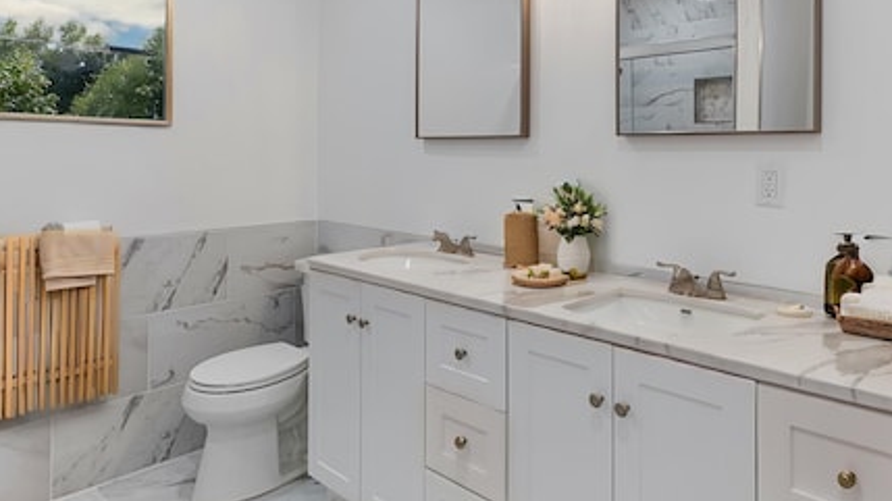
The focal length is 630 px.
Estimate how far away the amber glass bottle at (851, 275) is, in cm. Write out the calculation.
Edges: (848, 233), (831, 317)
Real size ≈ 20.6 cm
Size in pixels = √((848 − 831)² + (317 − 233)²) = 86 px
Depth = focal length × real size / size in pixels = 630 × 20.6 / 86 = 150.9 cm
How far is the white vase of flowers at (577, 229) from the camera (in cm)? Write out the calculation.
Edges: (573, 180), (573, 278)
Real size ≈ 31.4 cm
Size in pixels = 278 − 180 = 98 px
Depth = focal length × real size / size in pixels = 630 × 31.4 / 98 = 201.9 cm
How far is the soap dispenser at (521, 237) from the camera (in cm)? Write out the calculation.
Edges: (520, 197), (522, 266)
Real size ≈ 23.7 cm
Size in pixels = √((522 − 520)² + (266 − 197)²) = 69 px
Depth = focal length × real size / size in pixels = 630 × 23.7 / 69 = 216.4 cm
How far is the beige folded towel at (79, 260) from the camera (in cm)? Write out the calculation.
Edges: (38, 259), (119, 259)
Real size ≈ 29.6 cm
Size in pixels = 119 − 38 = 81 px
Depth = focal length × real size / size in pixels = 630 × 29.6 / 81 = 230.2 cm
